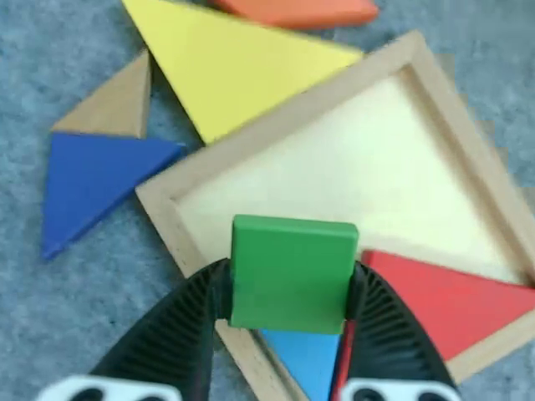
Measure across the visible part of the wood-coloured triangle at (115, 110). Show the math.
True size ≈ 2.3 cm
Edges: (97, 88), (138, 137)
Apparent size = √((138 - 97)² + (137 - 88)²) = 64 px
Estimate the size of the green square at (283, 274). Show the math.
True size ≈ 3.5 cm
Edges: (231, 270), (349, 279)
Apparent size = √((349 - 231)² + (279 - 270)²) = 118 px
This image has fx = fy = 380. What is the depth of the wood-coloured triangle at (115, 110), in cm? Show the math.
Depth = focal length × true size / apparent size = 380 × 2.3 / 64 = 13.7 cm
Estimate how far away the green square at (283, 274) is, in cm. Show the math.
Depth = focal length × true size / apparent size = 380 × 3.5 / 118 = 11.3 cm
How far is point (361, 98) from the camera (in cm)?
14.6
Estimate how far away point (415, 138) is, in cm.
14.7
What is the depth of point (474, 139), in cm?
14.1
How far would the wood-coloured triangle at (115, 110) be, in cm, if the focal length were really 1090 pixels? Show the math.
Depth = focal length × true size / apparent size = 1090 × 2.3 / 64 = 39.2 cm
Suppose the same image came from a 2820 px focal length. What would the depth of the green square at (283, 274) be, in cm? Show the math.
Depth = focal length × true size / apparent size = 2820 × 3.5 / 118 = 83.6 cm
